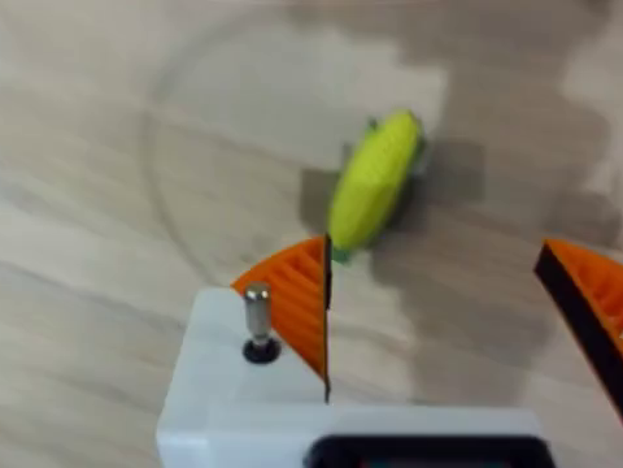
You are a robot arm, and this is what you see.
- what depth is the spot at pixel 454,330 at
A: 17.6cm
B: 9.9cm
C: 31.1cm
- C: 31.1cm
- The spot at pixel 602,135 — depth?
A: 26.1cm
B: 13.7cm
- A: 26.1cm
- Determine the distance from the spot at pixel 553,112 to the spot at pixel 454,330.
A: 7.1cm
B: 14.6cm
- B: 14.6cm
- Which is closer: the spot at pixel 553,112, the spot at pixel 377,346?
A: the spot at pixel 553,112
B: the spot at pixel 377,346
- A: the spot at pixel 553,112
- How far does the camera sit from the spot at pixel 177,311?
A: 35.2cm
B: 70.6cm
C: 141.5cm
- A: 35.2cm
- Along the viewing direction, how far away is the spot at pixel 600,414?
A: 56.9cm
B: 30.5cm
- B: 30.5cm
